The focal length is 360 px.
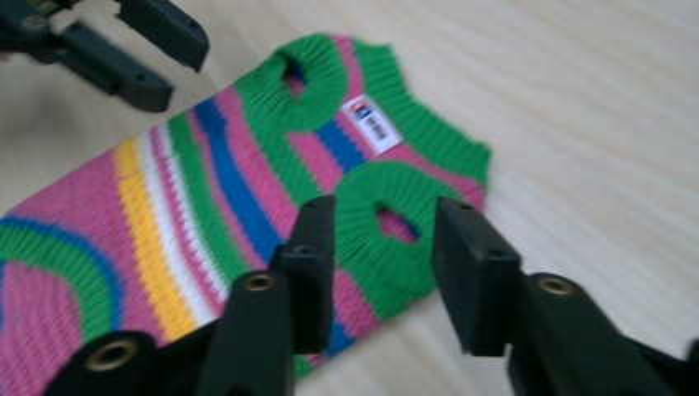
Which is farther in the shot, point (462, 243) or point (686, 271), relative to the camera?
point (686, 271)

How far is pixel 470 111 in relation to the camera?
0.622 ft

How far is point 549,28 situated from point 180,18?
7.74 inches

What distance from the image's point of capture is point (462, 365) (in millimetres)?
142

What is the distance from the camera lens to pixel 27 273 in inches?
7.23

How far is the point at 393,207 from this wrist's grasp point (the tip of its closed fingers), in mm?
55

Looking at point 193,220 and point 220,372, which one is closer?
point 220,372

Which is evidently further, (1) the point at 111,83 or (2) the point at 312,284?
(1) the point at 111,83

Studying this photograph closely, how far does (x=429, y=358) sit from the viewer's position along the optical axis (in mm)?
144

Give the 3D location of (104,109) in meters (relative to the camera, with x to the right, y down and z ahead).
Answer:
(-0.162, -0.058, 0.236)

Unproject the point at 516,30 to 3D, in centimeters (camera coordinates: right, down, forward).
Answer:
(9.8, -9.7, 20.7)

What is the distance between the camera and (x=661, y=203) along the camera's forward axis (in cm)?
15.4

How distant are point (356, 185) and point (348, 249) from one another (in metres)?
0.03

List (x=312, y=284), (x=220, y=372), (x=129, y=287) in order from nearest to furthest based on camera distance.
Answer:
(x=220, y=372) < (x=312, y=284) < (x=129, y=287)

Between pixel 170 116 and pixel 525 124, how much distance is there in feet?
0.68

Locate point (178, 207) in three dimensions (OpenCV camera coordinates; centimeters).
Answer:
(-8.9, 0.5, 18.6)

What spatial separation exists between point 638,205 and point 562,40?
10.1 centimetres

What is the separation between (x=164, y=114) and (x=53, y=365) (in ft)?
0.47

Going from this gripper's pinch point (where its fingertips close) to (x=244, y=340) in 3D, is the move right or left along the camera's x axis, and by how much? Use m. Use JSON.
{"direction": "left", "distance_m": 0.025}

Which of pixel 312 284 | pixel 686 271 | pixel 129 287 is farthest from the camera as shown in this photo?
pixel 129 287

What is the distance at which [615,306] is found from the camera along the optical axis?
14.1 cm

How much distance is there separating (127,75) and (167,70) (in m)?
0.11

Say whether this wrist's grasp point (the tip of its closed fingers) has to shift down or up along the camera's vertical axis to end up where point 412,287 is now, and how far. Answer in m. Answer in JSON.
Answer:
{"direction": "down", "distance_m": 0.032}

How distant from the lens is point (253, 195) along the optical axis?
182 mm

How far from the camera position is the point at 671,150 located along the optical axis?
0.534 feet

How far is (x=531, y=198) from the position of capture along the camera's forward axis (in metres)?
0.17

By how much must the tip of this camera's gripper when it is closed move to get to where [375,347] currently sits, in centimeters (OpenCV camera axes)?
(0.2, 5.6, 3.7)
